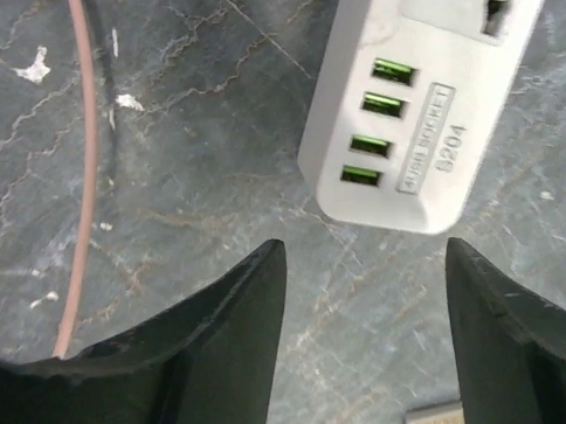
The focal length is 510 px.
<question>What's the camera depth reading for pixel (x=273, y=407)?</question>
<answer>around 0.221 m</answer>
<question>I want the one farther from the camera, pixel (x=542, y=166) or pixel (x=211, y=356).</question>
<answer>pixel (x=542, y=166)</answer>
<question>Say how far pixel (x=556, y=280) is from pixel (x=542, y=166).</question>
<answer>around 0.060 m</answer>
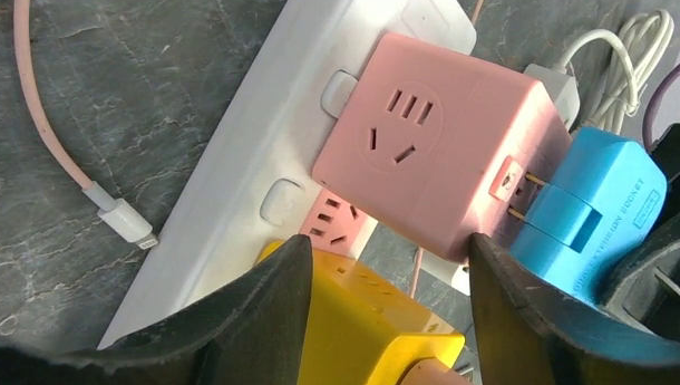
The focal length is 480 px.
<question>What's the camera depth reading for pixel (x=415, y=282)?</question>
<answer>around 0.322 m</answer>
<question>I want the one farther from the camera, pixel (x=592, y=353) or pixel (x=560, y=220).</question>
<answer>pixel (x=560, y=220)</answer>
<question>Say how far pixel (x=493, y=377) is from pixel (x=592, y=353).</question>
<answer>around 0.054 m</answer>
